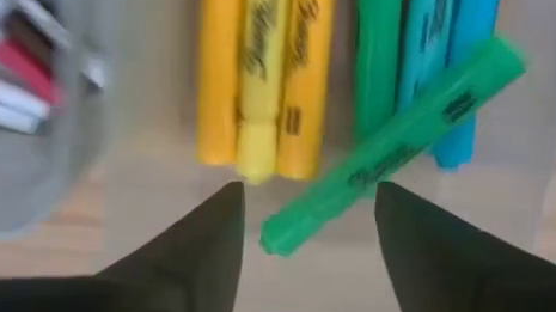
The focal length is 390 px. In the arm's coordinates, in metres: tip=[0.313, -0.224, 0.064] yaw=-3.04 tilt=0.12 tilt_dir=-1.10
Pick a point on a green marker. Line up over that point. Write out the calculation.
Green marker: at (475, 80)
Spot straight below the gripper: (308, 148)
Offset right in the picture: about 0.059 m
Offset up in the picture: about 0.029 m
Picture right, in the arm's axes = (cos(yaw), sin(yaw)) = (cos(-3.04), sin(-3.04)) = (-0.995, -0.101)
Picture up, in the arm's axes = (-sin(yaw), cos(yaw)) = (0.101, -0.995)
Move = offset right * picture right + offset up * picture up = 0.059 * (-0.995, -0.101) + 0.029 * (0.101, -0.995) = (-0.056, -0.035) m
Target = tip + move = (0.313, -0.224) + (-0.056, -0.035) = (0.257, -0.259) m
Distance to move = sqrt((-0.056)^2 + (-0.035)^2) = 0.066 m
Lined up before moving (within 0.02 m)? 0.066 >= 0.02, so no
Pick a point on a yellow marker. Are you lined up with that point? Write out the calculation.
Yellow marker: at (301, 123)
Spot straight below the gripper: (308, 148)
Offset right in the picture: about -0.003 m
Offset up in the picture: about 0.010 m
Picture right, in the arm's axes = (cos(yaw), sin(yaw)) = (cos(-3.04), sin(-3.04)) = (-0.995, -0.101)
Picture up, in the arm's axes = (-sin(yaw), cos(yaw)) = (0.101, -0.995)
Move = offset right * picture right + offset up * picture up = -0.003 * (-0.995, -0.101) + 0.010 * (0.101, -0.995) = (0.004, -0.010) m
Target = tip + move = (0.313, -0.224) + (0.004, -0.010) = (0.317, -0.234) m
Distance to move = sqrt(0.004^2 + (-0.010)^2) = 0.011 m
Lined up (within 0.02 m)? 0.011 < 0.02, so yes
